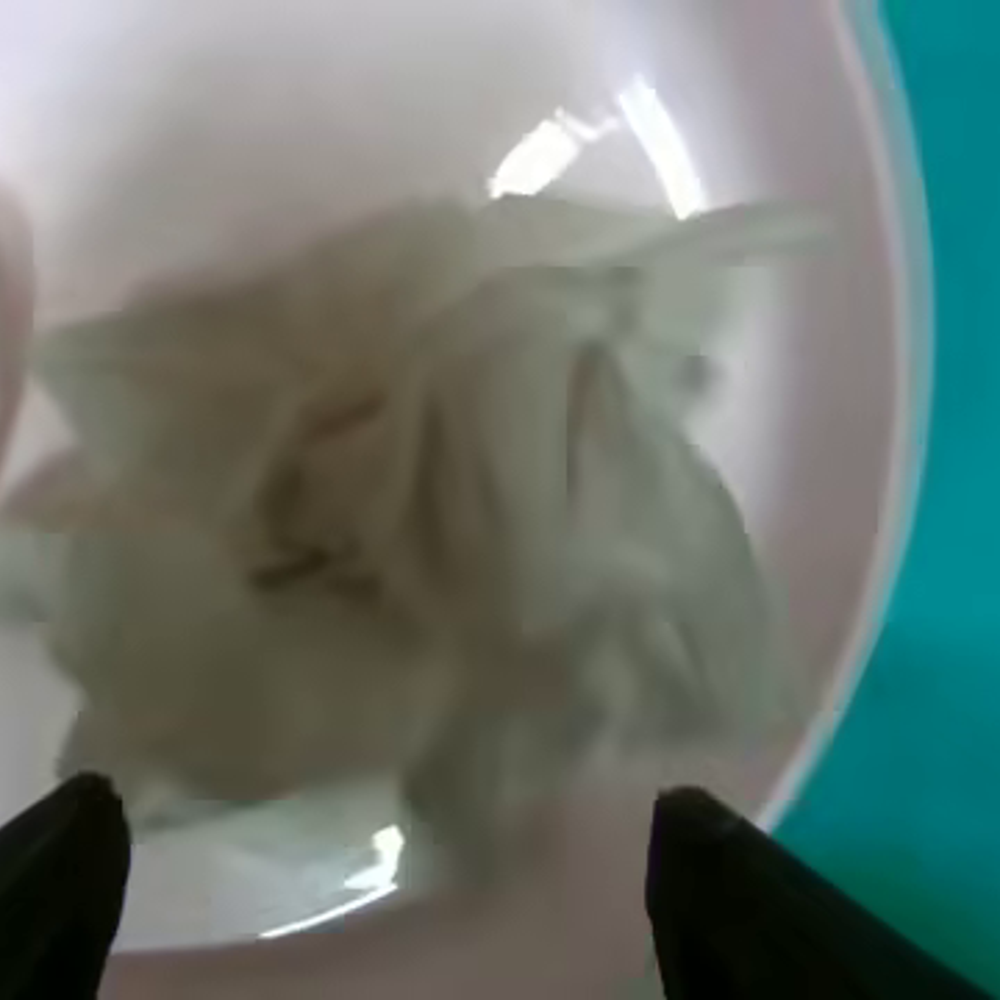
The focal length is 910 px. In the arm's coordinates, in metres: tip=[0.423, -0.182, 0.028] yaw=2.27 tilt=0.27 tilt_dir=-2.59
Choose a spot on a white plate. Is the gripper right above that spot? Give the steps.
White plate: at (331, 112)
Where the gripper would land: (377, 726)
Error right in the image ≈ -0.005 m
Error up in the image ≈ 0.076 m
Image right, in the arm's axes = (cos(yaw), sin(yaw)) = (cos(2.27), sin(2.27)) = (-0.644, 0.765)
Image up, in the arm's axes = (-sin(yaw), cos(yaw)) = (-0.765, -0.644)
Move = error right × image right + error up × image up = -0.005 × (-0.644, 0.765) + 0.076 × (-0.765, -0.644) = (-0.055, -0.053) m
Goal = tip + move = (0.423, -0.182) + (-0.055, -0.053) = (0.368, -0.235) m
Length of the move = √((-0.055)² + (-0.053)²) = 0.076 m
Lined up (within 0.02 m)? 0.076 ≥ 0.02, so no
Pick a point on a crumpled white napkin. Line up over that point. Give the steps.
Crumpled white napkin: at (445, 529)
Where the gripper would land: (377, 726)
Error right in the image ≈ 0.008 m
Error up in the image ≈ 0.027 m
Image right, in the arm's axes = (cos(yaw), sin(yaw)) = (cos(2.27), sin(2.27)) = (-0.644, 0.765)
Image up, in the arm's axes = (-sin(yaw), cos(yaw)) = (-0.765, -0.644)
Move = error right × image right + error up × image up = 0.008 × (-0.644, 0.765) + 0.027 × (-0.765, -0.644) = (-0.026, -0.011) m
Goal = tip + move = (0.423, -0.182) + (-0.026, -0.011) = (0.397, -0.193) m
Length of the move = √((-0.026)² + (-0.011)²) = 0.028 m
Lined up before moving (within 0.02 m)? 0.028 ≥ 0.02, so no
